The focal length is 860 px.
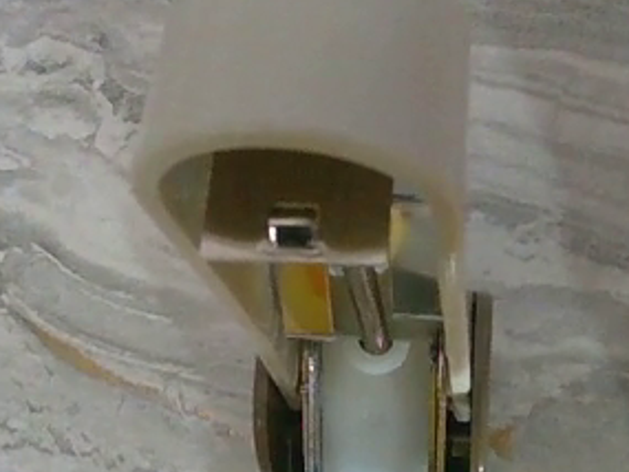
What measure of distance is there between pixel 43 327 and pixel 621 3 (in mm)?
95

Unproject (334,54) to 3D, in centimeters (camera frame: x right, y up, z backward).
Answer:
(0.1, 1.1, -5.2)

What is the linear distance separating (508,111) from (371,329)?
1.55 inches

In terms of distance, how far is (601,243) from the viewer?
114mm

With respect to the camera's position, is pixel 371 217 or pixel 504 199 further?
pixel 504 199

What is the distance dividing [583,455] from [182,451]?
5.8 centimetres

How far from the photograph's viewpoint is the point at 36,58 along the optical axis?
0.128m

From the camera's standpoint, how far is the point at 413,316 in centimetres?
9.4

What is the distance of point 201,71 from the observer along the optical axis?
0.054 meters

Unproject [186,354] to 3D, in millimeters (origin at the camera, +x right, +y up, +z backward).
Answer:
(-19, -17, -127)

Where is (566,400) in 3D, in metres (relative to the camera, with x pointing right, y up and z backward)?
(0.035, -0.023, -0.117)

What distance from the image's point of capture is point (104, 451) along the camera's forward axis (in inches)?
5.17

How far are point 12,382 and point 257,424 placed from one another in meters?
0.051

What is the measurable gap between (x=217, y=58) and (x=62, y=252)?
8.4 cm

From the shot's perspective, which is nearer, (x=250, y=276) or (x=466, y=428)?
(x=250, y=276)

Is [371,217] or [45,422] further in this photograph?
[45,422]

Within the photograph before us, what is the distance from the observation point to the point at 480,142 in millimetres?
116

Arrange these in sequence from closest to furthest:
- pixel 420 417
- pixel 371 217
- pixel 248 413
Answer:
pixel 371 217
pixel 420 417
pixel 248 413

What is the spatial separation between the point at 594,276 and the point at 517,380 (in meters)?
0.018

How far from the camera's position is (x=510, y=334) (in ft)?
0.386

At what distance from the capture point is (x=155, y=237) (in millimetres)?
127

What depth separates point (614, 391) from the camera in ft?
0.378

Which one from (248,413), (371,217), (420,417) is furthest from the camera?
(248,413)
